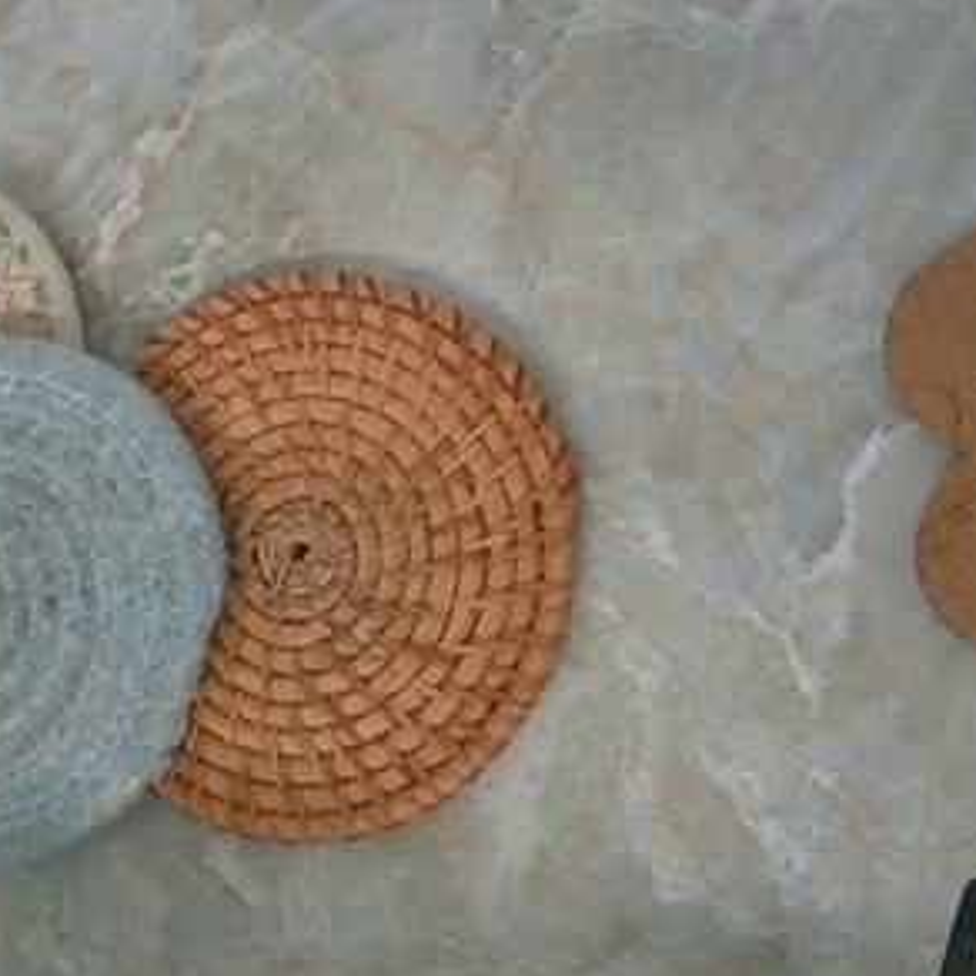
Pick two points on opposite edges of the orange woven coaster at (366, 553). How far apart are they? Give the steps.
Physical size ≈ 10.3 cm
Opposite edges: (351, 272), (378, 829)
Size in the image = √((378 - 351)² + (829 - 272)²) = 558 px
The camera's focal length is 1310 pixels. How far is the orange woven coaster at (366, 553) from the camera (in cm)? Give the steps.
Distance from the camera = focal length · physical size / size in the image = 1310 · 10.3 / 558 = 24.2 cm
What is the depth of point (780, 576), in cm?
21.8
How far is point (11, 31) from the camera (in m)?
0.30
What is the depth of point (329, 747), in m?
0.24
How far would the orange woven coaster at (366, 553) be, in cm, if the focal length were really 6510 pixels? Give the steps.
Distance from the camera = focal length · physical size / size in the image = 6510 · 10.3 / 558 = 120.2 cm
